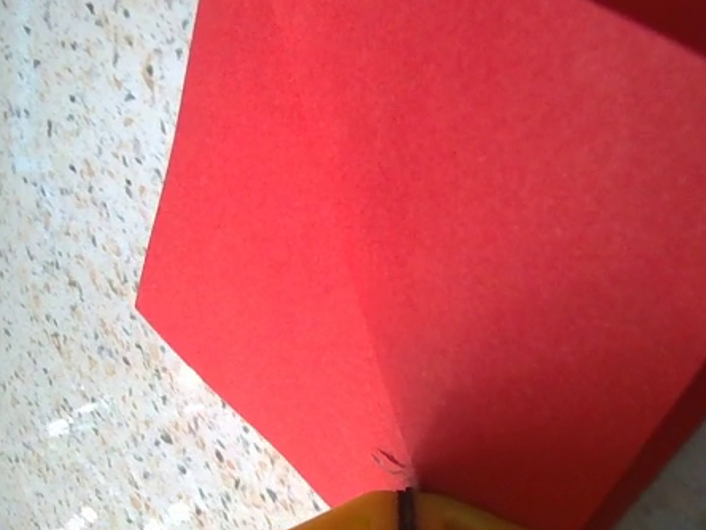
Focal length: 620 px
Prompt: Looking at this photo, what's the depth of the spot at pixel (307,460)? A rough figure will do. Write numbers in words.
Response: Eleven centimetres.

Prompt: Looking at this photo, what's the depth of the spot at pixel (655,276)? A rough figure will do. Write numbers in words.
Response: Six centimetres.

Prompt: Looking at this photo, what's the depth of the spot at pixel (37,354)? A rough figure will do. Write numbers in words.
Response: Nineteen centimetres.

